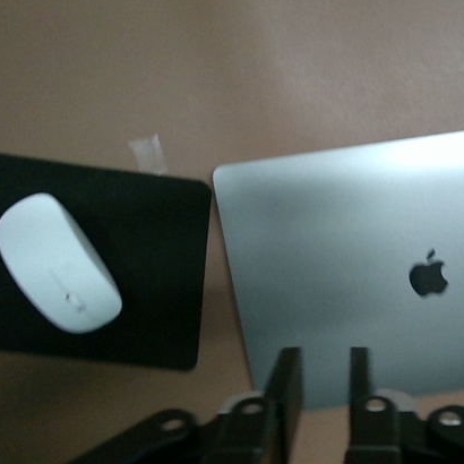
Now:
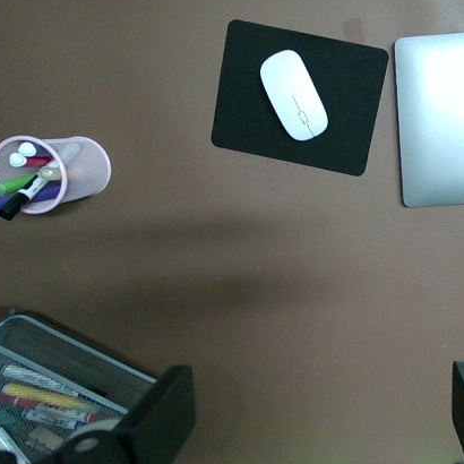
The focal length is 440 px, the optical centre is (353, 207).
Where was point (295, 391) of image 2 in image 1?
out of view
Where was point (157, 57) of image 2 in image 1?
out of view
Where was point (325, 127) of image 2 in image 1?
[118, 310]
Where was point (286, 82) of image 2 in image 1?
[40, 247]
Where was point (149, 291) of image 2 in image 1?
out of view
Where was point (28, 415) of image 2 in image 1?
out of view
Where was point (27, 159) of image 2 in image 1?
out of view
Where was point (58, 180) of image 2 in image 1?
out of view
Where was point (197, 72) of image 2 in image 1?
out of view
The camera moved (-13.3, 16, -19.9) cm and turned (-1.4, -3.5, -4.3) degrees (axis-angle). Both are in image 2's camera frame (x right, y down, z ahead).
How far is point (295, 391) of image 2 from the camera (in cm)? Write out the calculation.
In image 1: out of view, so can't triangulate
Estimated depth ≈ 63.2 cm
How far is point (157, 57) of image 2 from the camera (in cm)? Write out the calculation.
In image 1: out of view, so can't triangulate
Estimated depth ≈ 56.0 cm
